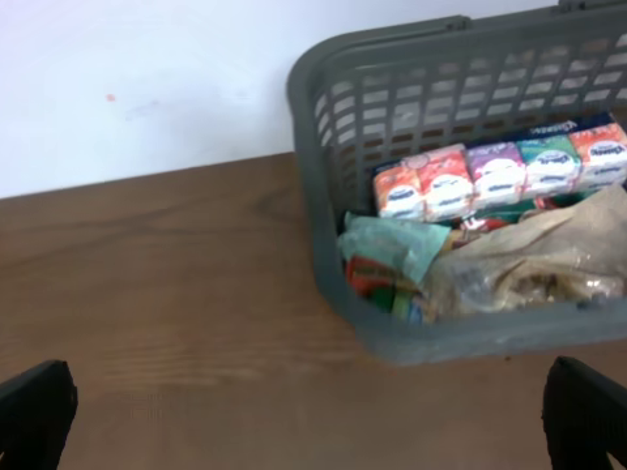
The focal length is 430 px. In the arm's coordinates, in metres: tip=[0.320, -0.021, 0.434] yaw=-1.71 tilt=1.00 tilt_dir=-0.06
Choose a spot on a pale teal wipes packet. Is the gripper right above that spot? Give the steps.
Pale teal wipes packet: pixel (397, 242)
Where the gripper would land: (320, 466)
Error right in the image: about 0.103 m
Error up in the image: about 0.231 m
Image right, in the arm's axes = (cos(yaw), sin(yaw)) = (cos(-1.71), sin(-1.71)) = (-0.139, -0.990)
Image up, in the arm's axes = (-sin(yaw), cos(yaw)) = (0.990, -0.139)
Move = error right * image right + error up * image up = 0.103 * (-0.139, -0.990) + 0.231 * (0.990, -0.139) = (0.214, -0.134) m
New position = tip + move = (0.320, -0.021) + (0.214, -0.134) = (0.534, -0.155) m
Length of the move = sqrt(0.214^2 + (-0.134)^2) = 0.252 m
Lined up (within 0.02 m)? 0.252 >= 0.02, so no
